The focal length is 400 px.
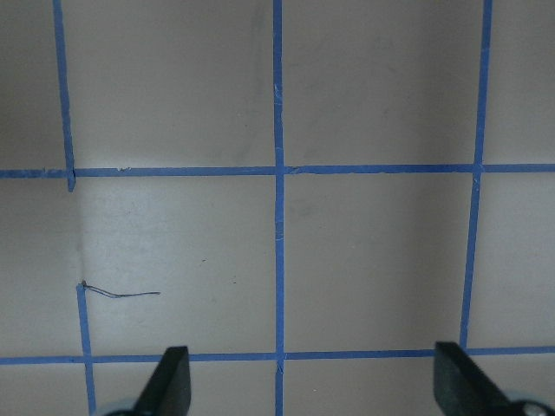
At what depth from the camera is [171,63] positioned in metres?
0.456

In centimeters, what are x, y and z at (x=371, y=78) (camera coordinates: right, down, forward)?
(10.6, -14.9, 46.4)

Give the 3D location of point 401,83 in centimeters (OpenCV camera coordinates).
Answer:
(14.1, -14.4, 46.6)

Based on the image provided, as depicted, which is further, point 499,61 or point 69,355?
point 69,355

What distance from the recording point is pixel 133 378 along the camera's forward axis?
0.524m

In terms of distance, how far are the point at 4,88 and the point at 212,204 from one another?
0.268 m

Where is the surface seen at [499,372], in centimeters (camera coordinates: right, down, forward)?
(29.4, 21.9, 53.4)

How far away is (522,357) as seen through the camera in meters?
0.531

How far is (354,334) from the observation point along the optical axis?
520mm

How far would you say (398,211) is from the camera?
1.617 ft

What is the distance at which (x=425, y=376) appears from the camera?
533 mm

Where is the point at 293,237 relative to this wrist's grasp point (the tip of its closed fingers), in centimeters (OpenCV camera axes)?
(0.6, -2.2, 33.5)

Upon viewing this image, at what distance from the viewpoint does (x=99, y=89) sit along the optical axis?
1.507ft

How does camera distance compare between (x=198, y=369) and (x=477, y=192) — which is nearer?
(x=477, y=192)

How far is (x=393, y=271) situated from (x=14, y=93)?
1.624 feet

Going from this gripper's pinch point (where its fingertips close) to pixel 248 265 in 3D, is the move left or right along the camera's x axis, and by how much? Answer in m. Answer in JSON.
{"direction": "left", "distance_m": 0.050}

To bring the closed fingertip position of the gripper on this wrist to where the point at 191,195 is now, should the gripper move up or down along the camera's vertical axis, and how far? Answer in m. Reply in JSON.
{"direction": "up", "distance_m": 0.073}

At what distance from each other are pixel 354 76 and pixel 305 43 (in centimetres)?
6.7

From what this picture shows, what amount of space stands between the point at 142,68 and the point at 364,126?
10.34 inches

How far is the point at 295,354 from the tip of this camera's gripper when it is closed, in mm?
387

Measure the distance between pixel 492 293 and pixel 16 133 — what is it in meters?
0.611

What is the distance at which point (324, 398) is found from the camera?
0.535 metres

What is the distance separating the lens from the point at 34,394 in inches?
20.66

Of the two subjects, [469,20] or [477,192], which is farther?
[477,192]

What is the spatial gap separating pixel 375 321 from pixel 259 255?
173mm
